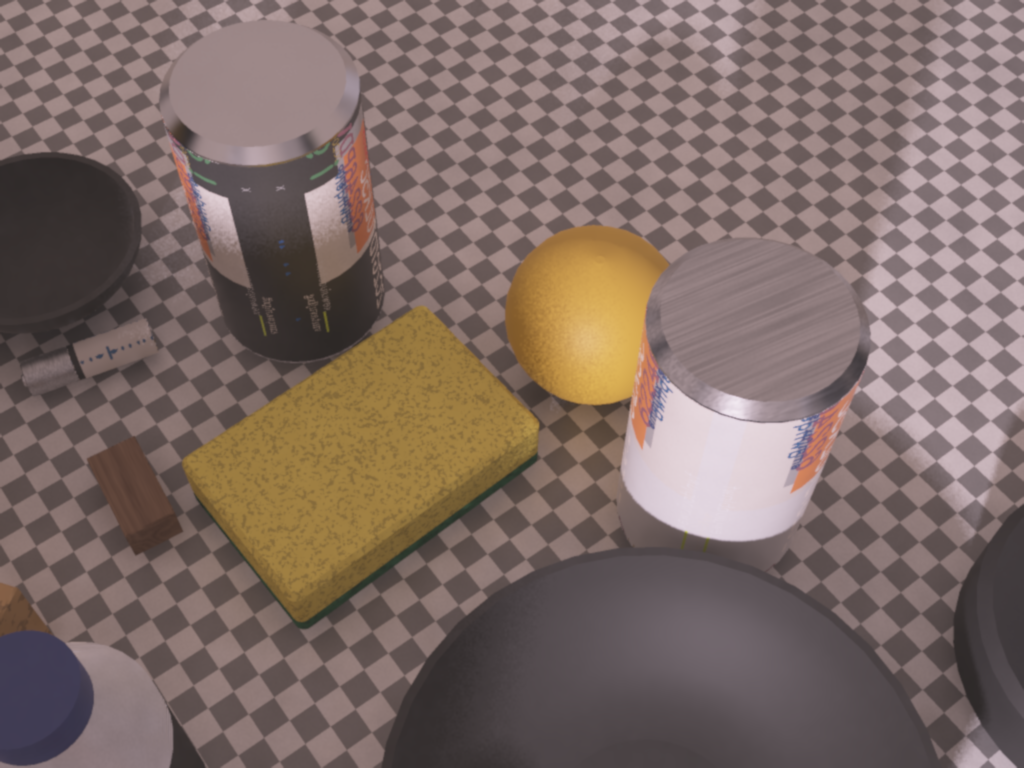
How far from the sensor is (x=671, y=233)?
0.559 meters

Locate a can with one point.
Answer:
(738, 398)

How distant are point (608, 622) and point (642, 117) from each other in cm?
25.2

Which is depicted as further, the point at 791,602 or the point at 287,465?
the point at 287,465

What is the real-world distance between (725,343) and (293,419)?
171mm

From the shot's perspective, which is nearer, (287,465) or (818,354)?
(818,354)

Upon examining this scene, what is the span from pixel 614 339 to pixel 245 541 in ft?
0.475

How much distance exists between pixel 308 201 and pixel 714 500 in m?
0.166

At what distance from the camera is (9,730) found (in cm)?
31.7

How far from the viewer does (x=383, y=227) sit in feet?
1.837

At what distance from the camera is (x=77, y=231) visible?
1.812ft

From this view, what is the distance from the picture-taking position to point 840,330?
384 millimetres

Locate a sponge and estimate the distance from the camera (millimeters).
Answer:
(362,463), 467 millimeters

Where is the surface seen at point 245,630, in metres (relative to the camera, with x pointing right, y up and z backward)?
(-0.093, -0.086, -0.462)

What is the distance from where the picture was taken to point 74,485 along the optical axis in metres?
0.493

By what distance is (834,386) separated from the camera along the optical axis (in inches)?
14.76

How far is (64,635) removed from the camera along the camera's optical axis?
0.461 metres

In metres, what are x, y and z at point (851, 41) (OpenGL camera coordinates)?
(0.159, 0.160, -0.622)
